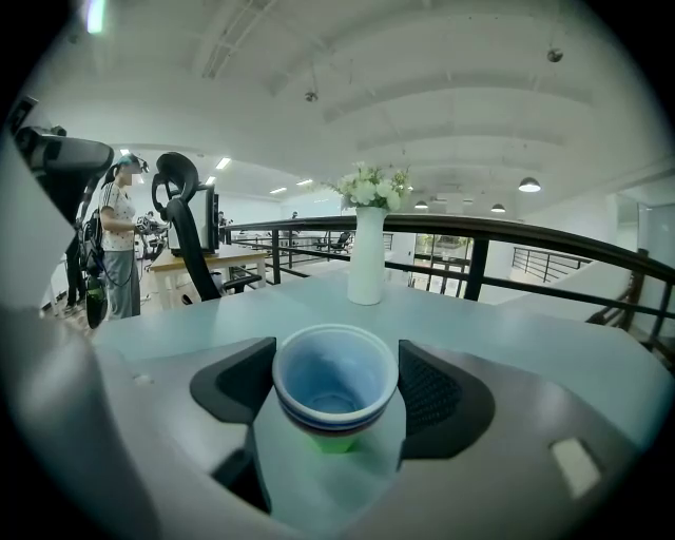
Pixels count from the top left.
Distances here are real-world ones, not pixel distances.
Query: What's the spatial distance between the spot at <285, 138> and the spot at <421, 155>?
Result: 3.58 m
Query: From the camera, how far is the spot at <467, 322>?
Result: 0.30 m
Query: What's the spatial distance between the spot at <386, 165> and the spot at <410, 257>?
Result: 4.24 m
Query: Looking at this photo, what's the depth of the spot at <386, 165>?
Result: 4.48 m
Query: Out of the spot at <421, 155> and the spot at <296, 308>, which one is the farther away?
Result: the spot at <421, 155>
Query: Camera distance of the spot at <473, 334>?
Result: 0.25 m
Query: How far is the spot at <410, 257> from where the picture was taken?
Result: 7.03 m
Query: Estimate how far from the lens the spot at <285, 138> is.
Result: 2.80 m
